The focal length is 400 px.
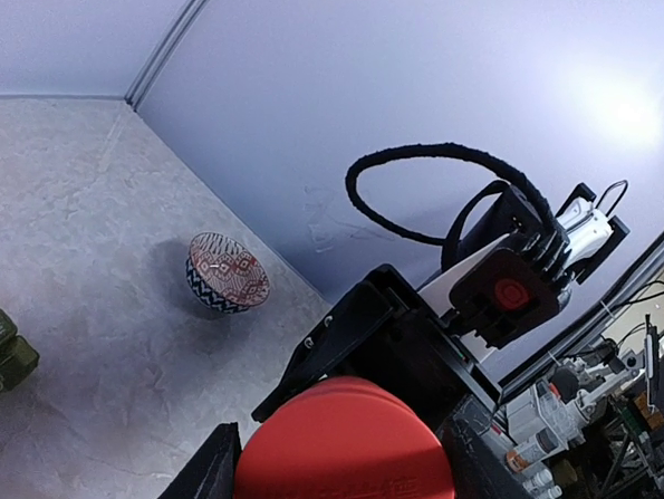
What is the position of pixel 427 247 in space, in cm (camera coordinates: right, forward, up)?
(17.8, 71.6, 0.4)

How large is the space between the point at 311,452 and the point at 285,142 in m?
0.70

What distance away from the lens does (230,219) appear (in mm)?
678

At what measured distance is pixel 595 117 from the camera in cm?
57.3

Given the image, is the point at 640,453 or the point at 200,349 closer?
the point at 200,349

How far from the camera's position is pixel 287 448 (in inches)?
3.20

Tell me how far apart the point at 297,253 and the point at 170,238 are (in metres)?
0.31

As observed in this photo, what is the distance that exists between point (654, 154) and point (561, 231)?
2.234ft

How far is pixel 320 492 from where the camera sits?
7.7 cm

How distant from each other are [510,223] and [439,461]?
7.80 inches

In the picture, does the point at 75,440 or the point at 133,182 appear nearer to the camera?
the point at 75,440

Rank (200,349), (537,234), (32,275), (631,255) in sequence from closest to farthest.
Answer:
(537,234), (32,275), (200,349), (631,255)

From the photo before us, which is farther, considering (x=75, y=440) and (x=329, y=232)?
(x=329, y=232)

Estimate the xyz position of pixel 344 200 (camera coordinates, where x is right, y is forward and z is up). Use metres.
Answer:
(0.023, 0.731, 0.091)

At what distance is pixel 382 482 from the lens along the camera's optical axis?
0.08 metres

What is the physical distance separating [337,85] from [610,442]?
4.17 m

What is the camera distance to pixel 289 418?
84 mm

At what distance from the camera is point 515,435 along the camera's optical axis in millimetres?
764

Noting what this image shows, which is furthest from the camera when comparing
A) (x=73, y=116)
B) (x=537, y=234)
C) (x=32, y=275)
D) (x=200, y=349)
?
(x=73, y=116)

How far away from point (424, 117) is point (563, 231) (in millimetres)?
561

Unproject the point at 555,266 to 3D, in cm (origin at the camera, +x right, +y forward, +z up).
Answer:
(8.1, 12.7, -0.6)

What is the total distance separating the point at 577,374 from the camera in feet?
3.56

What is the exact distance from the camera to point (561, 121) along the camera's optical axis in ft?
1.95
